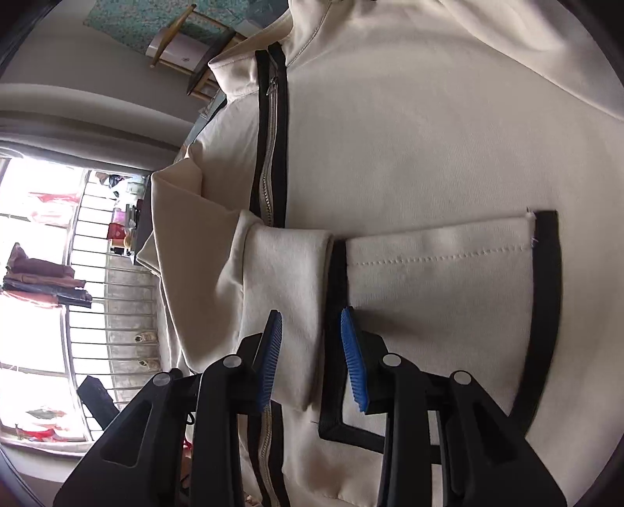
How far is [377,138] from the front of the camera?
0.117 meters

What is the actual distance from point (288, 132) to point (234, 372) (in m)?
0.173

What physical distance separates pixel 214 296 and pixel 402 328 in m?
0.152

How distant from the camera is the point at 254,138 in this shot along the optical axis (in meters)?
0.210

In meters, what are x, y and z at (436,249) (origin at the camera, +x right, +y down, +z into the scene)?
(0.053, -0.004, 0.090)

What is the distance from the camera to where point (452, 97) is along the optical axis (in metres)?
0.088

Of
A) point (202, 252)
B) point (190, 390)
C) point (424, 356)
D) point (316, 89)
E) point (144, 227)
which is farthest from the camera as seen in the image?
point (144, 227)

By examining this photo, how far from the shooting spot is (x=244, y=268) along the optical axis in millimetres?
168

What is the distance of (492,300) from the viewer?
74 mm

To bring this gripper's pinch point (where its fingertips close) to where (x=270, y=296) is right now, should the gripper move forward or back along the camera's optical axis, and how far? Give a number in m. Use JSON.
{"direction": "forward", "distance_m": 0.024}

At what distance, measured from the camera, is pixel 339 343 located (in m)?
0.126

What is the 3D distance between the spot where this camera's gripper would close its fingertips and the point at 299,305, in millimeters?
15

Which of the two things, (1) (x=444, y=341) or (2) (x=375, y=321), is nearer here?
(1) (x=444, y=341)

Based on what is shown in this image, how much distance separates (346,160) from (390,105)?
44 mm

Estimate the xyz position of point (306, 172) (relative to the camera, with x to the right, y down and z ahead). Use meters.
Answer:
(-0.002, -0.057, 0.153)

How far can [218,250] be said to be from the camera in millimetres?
194

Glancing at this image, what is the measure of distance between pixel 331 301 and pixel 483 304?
8.0 centimetres

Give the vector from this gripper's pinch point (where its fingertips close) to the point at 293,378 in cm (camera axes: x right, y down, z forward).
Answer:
(-1.1, 3.9, 1.0)

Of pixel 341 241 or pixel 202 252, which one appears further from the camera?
pixel 202 252

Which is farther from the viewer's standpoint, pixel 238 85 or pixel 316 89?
pixel 238 85

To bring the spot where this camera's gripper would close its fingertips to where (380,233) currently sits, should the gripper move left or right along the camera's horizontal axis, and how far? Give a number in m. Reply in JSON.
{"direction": "right", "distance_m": 0.033}

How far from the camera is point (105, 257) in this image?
174.6 centimetres

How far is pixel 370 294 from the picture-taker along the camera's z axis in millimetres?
116

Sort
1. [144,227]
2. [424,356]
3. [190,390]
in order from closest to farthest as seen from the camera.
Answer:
[190,390] < [424,356] < [144,227]

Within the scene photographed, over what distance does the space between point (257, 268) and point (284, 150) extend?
0.093 metres

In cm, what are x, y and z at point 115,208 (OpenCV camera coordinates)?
(-126.6, -32.8, 116.6)

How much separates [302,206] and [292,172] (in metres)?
0.030
